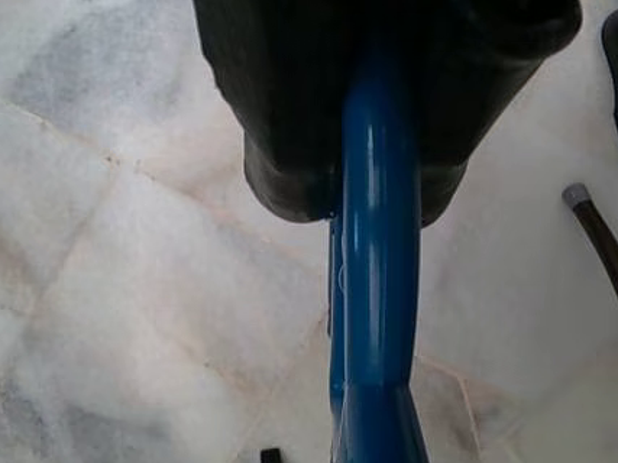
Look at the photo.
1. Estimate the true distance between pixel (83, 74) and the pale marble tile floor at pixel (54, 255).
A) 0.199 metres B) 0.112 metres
A)
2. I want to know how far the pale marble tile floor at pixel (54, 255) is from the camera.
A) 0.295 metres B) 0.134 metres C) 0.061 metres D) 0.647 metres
D)
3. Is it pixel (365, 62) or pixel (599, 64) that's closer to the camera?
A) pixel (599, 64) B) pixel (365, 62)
B)
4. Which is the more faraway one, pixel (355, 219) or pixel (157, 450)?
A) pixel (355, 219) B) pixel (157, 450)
B)
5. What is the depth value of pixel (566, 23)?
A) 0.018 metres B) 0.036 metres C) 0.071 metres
C)
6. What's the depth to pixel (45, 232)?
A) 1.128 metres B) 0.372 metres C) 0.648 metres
C)
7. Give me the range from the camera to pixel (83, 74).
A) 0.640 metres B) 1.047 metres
A)
